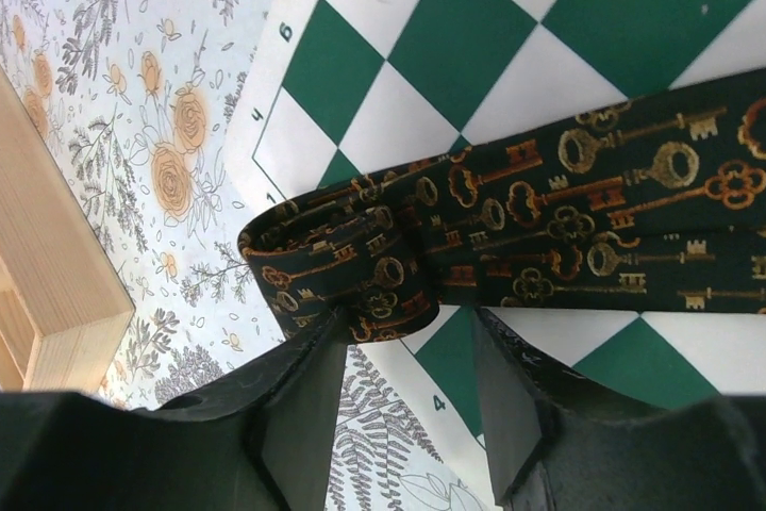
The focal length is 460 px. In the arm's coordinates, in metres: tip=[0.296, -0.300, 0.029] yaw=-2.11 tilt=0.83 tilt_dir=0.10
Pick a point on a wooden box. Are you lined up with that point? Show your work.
Wooden box: at (48, 309)
Where the gripper would land if it went straight down: (409, 317)
Error right in the picture: about -0.252 m
Error up in the picture: about -0.042 m
Picture right, in the arm's axes = (cos(yaw), sin(yaw)) = (cos(-2.11), sin(-2.11)) = (-0.513, -0.858)
Picture up, in the arm's axes = (-sin(yaw), cos(yaw)) = (0.858, -0.513)
Move = error right * picture right + error up * picture up = -0.252 * (-0.513, -0.858) + (-0.042) * (0.858, -0.513) = (0.093, 0.238) m
New position = tip + move = (0.296, -0.300) + (0.093, 0.238) = (0.389, -0.062) m
Length of the move = sqrt(0.093^2 + 0.238^2) = 0.256 m
Lined up (within 0.02 m)? 0.256 >= 0.02, so no
